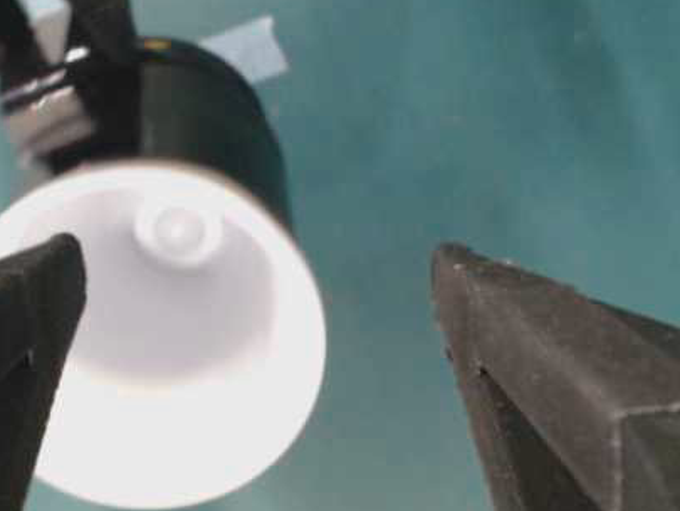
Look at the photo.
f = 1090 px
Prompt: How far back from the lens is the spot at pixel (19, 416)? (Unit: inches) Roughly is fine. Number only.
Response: 5

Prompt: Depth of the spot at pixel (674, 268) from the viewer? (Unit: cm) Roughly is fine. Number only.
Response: 34

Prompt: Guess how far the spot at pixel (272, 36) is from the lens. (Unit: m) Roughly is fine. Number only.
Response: 0.34

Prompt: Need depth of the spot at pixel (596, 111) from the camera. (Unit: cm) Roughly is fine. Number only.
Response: 34

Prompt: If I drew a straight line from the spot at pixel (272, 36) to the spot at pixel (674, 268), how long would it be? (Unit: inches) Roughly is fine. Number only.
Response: 6

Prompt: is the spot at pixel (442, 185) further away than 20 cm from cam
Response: yes

